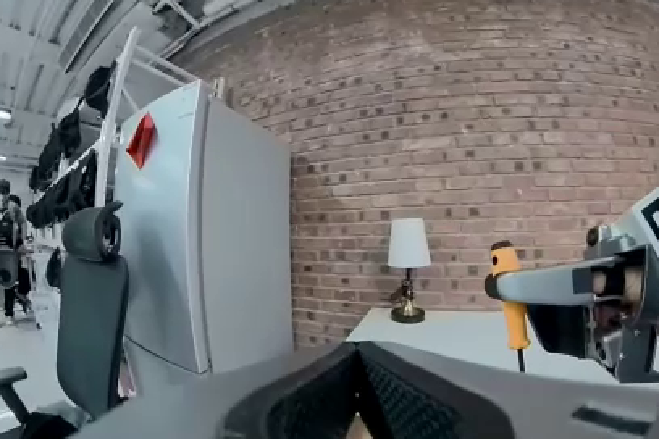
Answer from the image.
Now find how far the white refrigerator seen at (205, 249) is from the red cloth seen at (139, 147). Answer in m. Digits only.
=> 0.420
